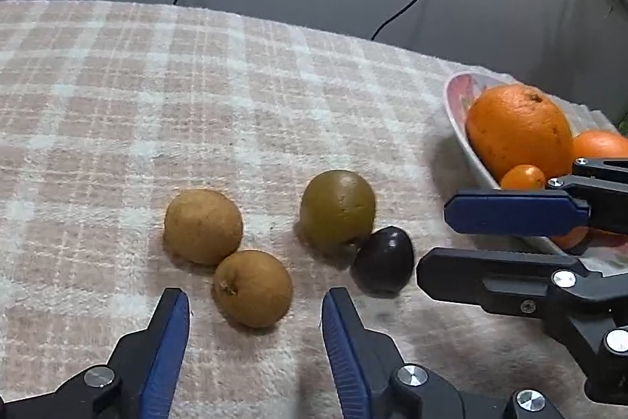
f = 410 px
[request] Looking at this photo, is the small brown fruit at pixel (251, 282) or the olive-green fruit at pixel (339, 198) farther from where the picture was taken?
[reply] The olive-green fruit is deeper.
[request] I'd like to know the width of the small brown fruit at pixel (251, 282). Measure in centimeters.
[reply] Probably around 2.7 cm.
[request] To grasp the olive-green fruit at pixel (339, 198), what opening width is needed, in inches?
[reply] Maybe 1.2 in.
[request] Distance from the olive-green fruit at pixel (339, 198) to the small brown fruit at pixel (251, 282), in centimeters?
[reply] The distance is about 4.8 cm.
